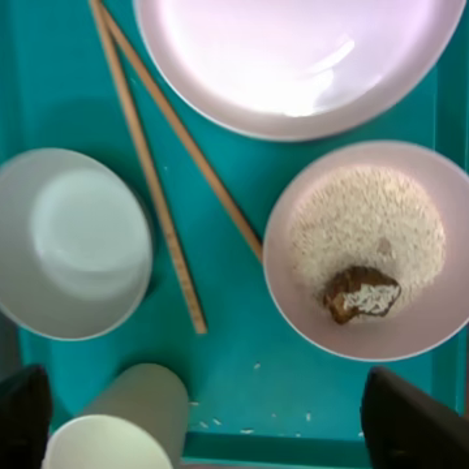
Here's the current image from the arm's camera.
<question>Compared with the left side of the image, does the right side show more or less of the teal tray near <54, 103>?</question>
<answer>Less</answer>
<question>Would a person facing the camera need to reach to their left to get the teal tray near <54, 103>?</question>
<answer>No</answer>
